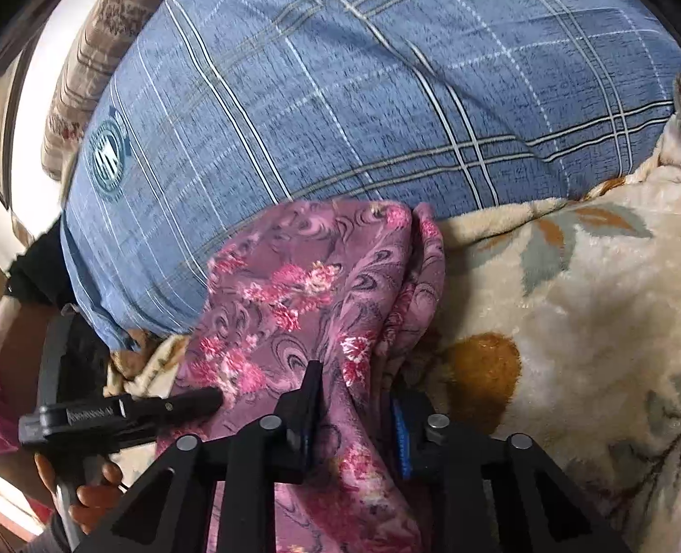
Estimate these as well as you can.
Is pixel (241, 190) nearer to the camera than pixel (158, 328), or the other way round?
Pixel (241, 190)
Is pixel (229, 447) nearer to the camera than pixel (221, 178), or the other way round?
Pixel (229, 447)
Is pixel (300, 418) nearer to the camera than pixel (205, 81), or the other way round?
Pixel (300, 418)
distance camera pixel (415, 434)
69mm
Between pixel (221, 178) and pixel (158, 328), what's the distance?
331mm
